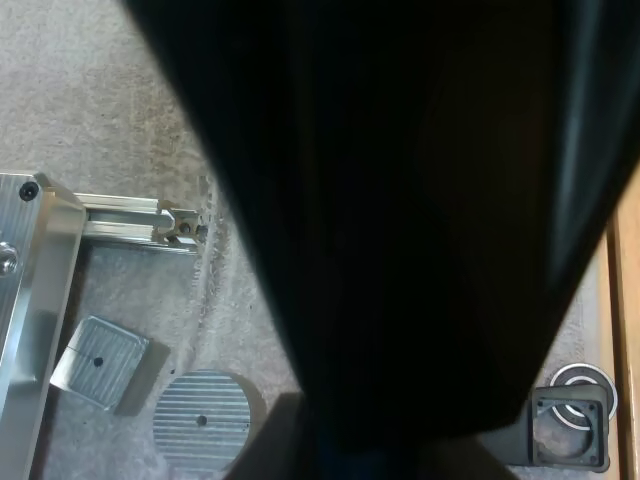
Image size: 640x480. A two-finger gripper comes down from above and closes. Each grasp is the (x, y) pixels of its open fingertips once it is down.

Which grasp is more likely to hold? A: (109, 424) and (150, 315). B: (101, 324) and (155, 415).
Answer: A

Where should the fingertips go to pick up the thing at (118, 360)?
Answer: [[97, 420], [157, 319]]

